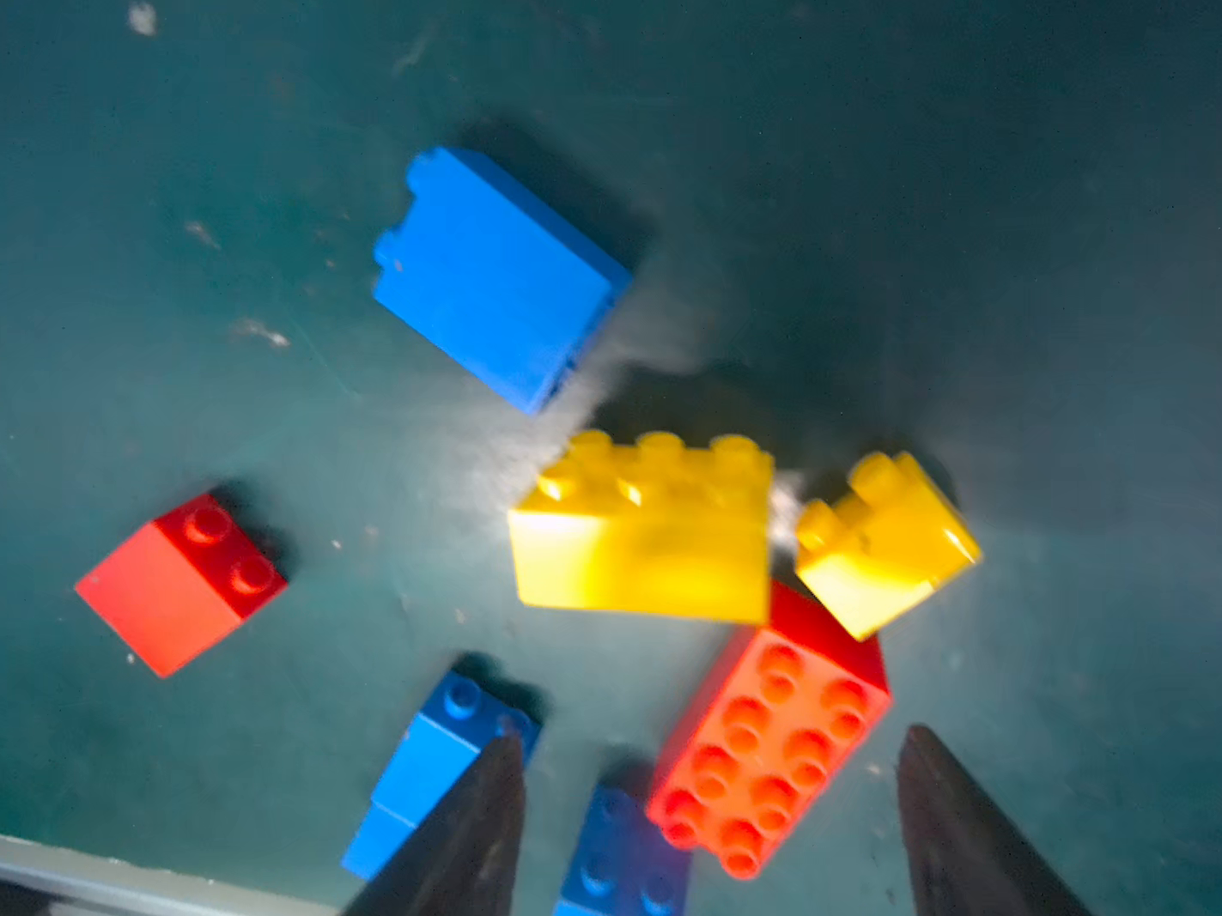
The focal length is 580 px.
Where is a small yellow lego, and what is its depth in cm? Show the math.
Pixel: (639, 529)
Edge pixels: (509, 519), (766, 530)
Span in pixels = sqrt((766 - 509)^2 + (530 - 519)^2) = 257 px
Actual span: about 4.9 cm
Distance from the camera = focal length * actual span / span in pixels = 580 * 4.9 / 257 = 11.1 cm
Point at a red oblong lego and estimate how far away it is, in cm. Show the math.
Pixel: (187, 579)
Edge pixels: (121, 636), (242, 532)
Span in pixels = sqrt((242 - 121)^2 + (636 - 532)^2) = 160 px
Actual span: about 4.2 cm
Distance from the camera = focal length * actual span / span in pixels = 580 * 4.2 / 160 = 15.2 cm
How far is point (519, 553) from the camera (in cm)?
11.3
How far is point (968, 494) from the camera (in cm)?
12.9
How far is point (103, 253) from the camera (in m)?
0.136
